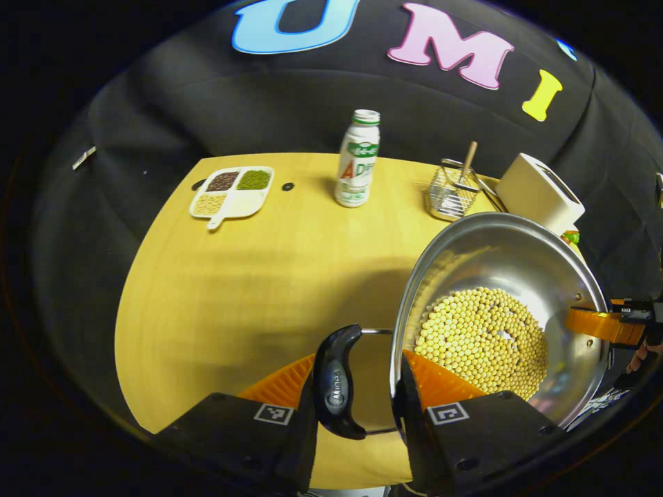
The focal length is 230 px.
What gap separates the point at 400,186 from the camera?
0.463 metres

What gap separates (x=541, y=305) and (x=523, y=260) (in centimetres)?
7.7

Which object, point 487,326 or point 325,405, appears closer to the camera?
point 325,405

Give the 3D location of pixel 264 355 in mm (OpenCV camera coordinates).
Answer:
(-88, 149, 239)

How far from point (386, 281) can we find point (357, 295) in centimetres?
5.0

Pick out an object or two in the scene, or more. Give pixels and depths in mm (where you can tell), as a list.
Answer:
- toaster [539,193]: 318 mm
- wire basket [452,193]
- bottle [357,159]: 314 mm
- desk [216,290]: 292 mm
- pot [506,262]: 188 mm

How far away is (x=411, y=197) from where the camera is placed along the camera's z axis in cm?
44.0

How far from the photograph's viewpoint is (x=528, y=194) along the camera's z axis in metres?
0.353

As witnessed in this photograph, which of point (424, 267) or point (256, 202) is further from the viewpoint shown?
point (256, 202)

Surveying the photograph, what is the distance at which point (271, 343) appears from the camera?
250mm

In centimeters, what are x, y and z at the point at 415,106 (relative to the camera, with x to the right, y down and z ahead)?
(21.1, -44.6, 45.5)

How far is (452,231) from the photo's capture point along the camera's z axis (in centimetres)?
15.4

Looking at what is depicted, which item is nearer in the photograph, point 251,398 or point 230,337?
point 251,398

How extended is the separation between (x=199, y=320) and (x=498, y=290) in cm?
38.8

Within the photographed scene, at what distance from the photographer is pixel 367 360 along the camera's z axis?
0.235 m

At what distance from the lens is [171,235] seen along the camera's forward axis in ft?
1.145

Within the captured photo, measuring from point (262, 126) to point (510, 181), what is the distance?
2.233 ft

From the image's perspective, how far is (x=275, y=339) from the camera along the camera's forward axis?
0.832 feet
